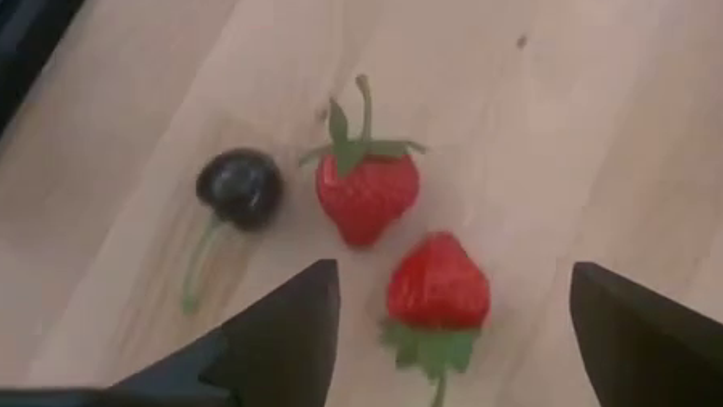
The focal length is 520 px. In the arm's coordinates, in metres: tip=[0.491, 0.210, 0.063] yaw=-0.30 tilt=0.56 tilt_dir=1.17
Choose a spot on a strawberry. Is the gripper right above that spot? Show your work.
Strawberry: pixel (367, 174)
Where the gripper would land: (426, 302)
Gap right in the picture ≈ -0.017 m
Gap up in the picture ≈ 0.035 m
Picture right, in the arm's axes = (cos(yaw), sin(yaw)) = (cos(-0.30), sin(-0.30)) = (0.955, -0.296)
Picture up, in the arm's axes = (-sin(yaw), cos(yaw)) = (0.296, 0.955)
Move = gap right * picture right + gap up * picture up = -0.017 * (0.955, -0.296) + 0.035 * (0.296, 0.955) = (-0.006, 0.038) m
Goal = tip + move = (0.491, 0.210) + (-0.006, 0.038) = (0.485, 0.248) m
Length of the move = sqrt((-0.006)^2 + 0.038^2) = 0.038 m
Lined up (within 0.02 m)? 0.038 >= 0.02, so no
